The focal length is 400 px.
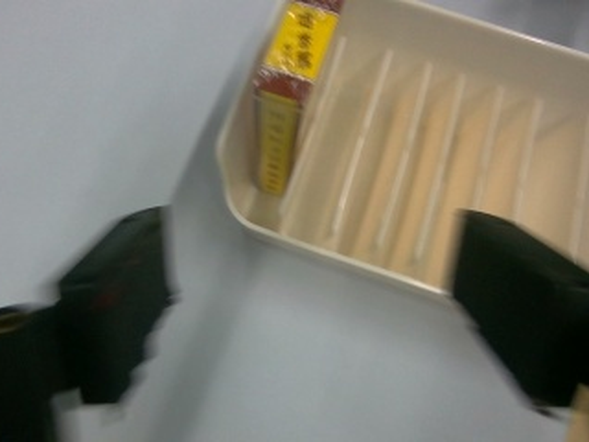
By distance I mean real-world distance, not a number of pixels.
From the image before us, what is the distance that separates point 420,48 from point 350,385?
213 millimetres

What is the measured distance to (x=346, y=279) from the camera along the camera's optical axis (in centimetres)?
27.2

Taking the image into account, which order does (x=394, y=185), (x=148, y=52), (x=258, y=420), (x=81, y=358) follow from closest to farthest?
1. (x=81, y=358)
2. (x=258, y=420)
3. (x=394, y=185)
4. (x=148, y=52)

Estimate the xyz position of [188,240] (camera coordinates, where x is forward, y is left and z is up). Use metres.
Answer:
(0.270, 0.073, -0.013)

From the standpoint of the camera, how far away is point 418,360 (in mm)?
261

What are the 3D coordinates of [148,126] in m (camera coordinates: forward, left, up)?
(0.291, 0.109, 0.070)

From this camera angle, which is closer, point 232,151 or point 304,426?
point 232,151

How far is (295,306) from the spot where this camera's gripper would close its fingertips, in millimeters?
158

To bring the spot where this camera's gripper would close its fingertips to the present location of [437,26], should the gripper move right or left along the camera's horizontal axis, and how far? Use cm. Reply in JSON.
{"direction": "right", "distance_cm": 7.7}

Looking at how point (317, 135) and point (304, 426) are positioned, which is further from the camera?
point (317, 135)

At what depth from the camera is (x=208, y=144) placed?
11.45 inches

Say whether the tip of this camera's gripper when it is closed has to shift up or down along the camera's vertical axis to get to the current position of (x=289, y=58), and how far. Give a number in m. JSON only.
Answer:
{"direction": "up", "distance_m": 0.078}

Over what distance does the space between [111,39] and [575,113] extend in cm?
33.2

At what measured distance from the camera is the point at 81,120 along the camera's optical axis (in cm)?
28.8

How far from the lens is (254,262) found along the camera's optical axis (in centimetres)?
27.0

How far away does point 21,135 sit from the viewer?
0.28m

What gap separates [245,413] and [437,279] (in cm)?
15.0

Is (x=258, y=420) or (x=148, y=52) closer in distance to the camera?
(x=258, y=420)

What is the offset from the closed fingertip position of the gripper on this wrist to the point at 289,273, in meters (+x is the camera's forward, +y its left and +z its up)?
(0.156, 0.007, -0.028)

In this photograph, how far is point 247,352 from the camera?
0.25 meters

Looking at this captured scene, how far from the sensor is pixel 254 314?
0.26 meters

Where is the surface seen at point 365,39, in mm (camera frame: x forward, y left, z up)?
(251, -44, 113)

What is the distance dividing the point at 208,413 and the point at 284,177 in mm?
152

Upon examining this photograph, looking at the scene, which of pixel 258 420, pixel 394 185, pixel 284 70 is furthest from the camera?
pixel 394 185

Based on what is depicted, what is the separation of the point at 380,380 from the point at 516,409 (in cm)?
8.7

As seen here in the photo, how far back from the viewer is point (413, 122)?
29.0 centimetres

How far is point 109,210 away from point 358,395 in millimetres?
206
